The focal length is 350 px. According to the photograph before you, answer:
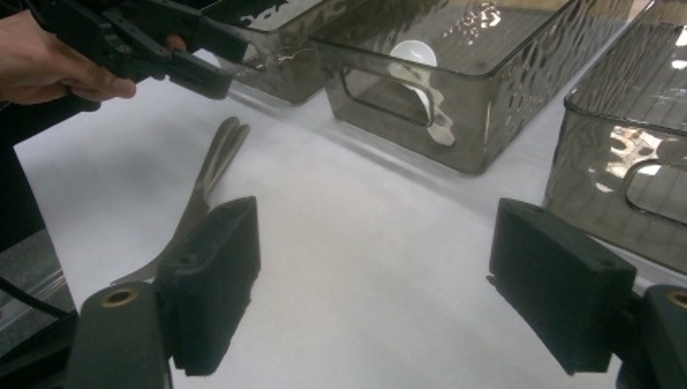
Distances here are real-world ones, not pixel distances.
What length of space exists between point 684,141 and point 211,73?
258 millimetres

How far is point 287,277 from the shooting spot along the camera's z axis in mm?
221

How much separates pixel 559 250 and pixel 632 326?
0.057 ft

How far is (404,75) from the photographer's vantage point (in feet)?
0.725

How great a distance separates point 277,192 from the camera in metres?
0.275

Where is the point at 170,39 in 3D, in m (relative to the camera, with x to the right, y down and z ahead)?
(-0.139, -0.126, 0.283)

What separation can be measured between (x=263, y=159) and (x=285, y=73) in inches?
3.42

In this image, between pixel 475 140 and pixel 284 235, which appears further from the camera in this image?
pixel 284 235

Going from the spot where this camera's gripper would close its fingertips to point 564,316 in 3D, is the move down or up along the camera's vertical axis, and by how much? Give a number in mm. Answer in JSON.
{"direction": "down", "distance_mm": 17}

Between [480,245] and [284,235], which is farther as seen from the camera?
[284,235]

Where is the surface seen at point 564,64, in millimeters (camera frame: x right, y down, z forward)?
(165, -98, 259)

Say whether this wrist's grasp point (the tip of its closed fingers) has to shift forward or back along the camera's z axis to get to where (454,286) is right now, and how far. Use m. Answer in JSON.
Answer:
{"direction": "forward", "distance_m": 0.081}

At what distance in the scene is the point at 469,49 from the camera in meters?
0.352

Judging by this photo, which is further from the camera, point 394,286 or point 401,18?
point 401,18

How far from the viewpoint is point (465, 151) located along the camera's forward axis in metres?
0.229

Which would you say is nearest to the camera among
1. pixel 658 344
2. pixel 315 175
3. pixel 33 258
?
pixel 658 344

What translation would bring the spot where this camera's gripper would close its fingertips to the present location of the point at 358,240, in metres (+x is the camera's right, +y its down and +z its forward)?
(0.002, 0.021, 0.115)

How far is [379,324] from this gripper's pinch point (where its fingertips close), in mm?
98

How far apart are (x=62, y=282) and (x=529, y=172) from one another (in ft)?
4.634

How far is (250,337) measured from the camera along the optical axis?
19.9 centimetres

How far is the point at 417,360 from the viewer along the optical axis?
173mm

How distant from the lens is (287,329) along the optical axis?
19.8 cm

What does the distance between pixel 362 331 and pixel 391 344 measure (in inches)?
0.67

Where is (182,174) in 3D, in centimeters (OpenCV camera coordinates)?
(-14.6, -2.0, 32.0)

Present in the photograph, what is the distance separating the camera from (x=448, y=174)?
0.815 feet

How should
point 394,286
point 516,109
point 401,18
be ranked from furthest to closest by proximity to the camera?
point 401,18 → point 516,109 → point 394,286
